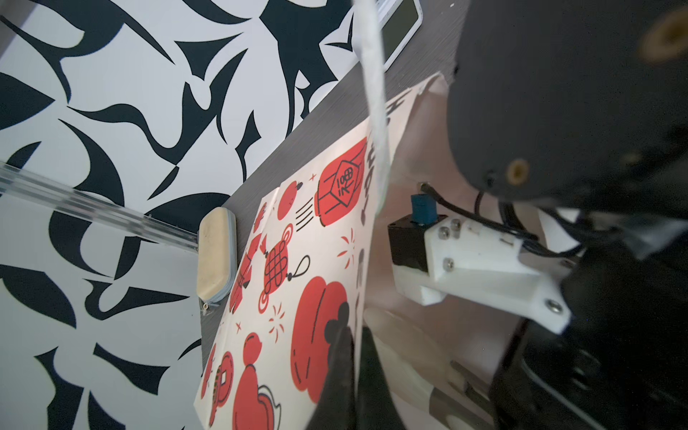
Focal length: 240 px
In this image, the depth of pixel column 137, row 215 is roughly 54 centimeters.
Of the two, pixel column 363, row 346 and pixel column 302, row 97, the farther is pixel column 302, row 97.
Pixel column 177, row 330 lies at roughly 48 centimeters from the camera.
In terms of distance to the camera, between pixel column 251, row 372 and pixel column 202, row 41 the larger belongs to pixel column 202, row 41.
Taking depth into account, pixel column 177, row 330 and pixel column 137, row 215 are 26 centimeters apart.
